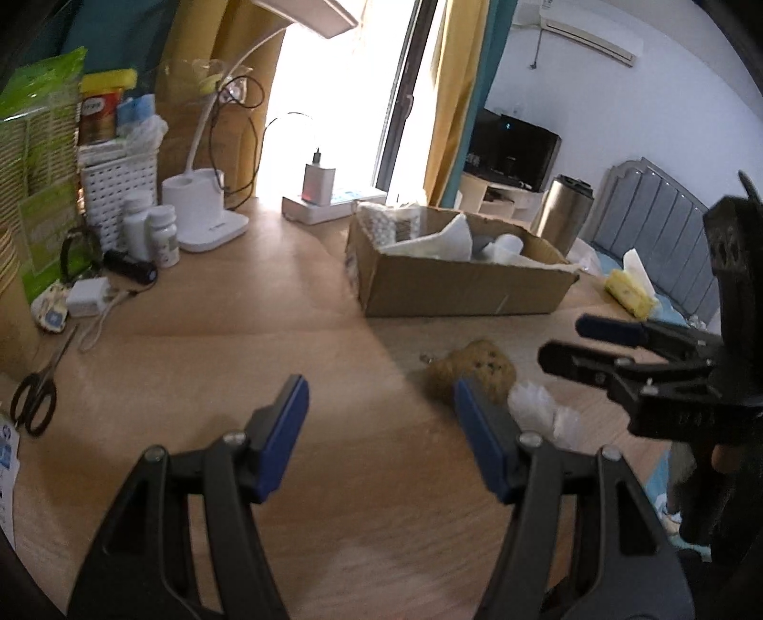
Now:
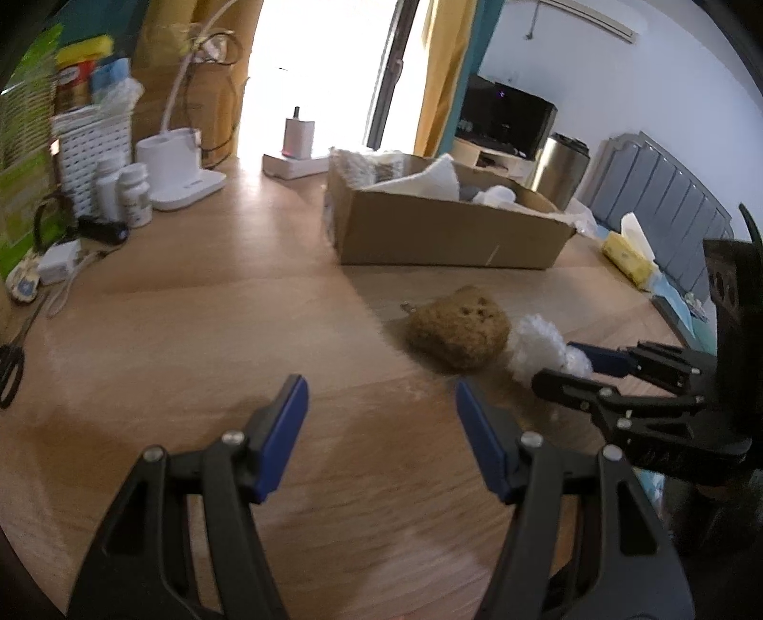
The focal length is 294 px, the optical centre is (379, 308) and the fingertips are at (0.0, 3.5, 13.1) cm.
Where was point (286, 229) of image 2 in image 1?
[310, 278]
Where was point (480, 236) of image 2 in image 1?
[491, 289]
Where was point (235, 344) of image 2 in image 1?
[267, 394]
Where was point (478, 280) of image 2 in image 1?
[488, 330]
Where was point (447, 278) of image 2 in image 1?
[460, 329]
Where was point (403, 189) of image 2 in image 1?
[422, 249]
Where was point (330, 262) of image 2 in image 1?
[355, 315]
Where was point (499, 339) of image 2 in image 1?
[506, 389]
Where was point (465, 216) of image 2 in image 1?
[477, 273]
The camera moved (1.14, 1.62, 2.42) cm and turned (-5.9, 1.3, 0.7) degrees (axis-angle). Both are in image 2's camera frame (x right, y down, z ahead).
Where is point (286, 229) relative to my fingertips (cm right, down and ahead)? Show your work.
In image 1: (310, 278)
Lens distortion: too large to triangulate
Depth: about 25.5 cm
Right of the camera: about -8.5 cm
Down from the camera: about -7.3 cm
Offset = (right, down, depth) - fingertips = (-8.5, -7.3, 25.5) - (0.0, 3.5, 13.1) = (-8.5, -10.8, 12.4) cm
Between the fingers? no
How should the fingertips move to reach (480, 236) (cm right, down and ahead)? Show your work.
In image 1: (491, 289)
Lens distortion: too large to triangulate
Depth: about 23.7 cm
Right of the camera: about 8.8 cm
Down from the camera: about -6.2 cm
Offset = (right, down, depth) - fingertips = (8.8, -6.2, 23.7) - (0.0, 3.5, 13.1) = (8.8, -9.7, 10.6) cm
Between the fingers? no
